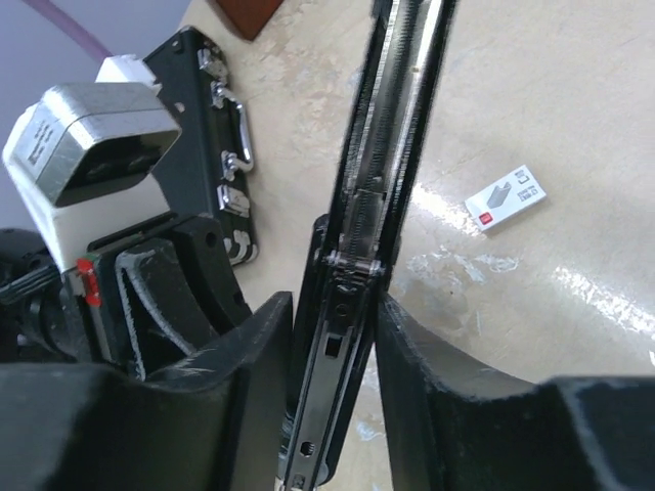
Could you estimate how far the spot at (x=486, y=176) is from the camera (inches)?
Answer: The camera is 13.3in from the spot at (x=486, y=176).
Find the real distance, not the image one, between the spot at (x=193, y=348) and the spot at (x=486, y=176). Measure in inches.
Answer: I get 10.8in.
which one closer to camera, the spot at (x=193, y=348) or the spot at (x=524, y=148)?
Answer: the spot at (x=193, y=348)
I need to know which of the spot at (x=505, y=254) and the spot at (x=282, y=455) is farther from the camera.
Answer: The spot at (x=505, y=254) is the farther one.
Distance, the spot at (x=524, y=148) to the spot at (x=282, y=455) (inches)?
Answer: About 11.5in.
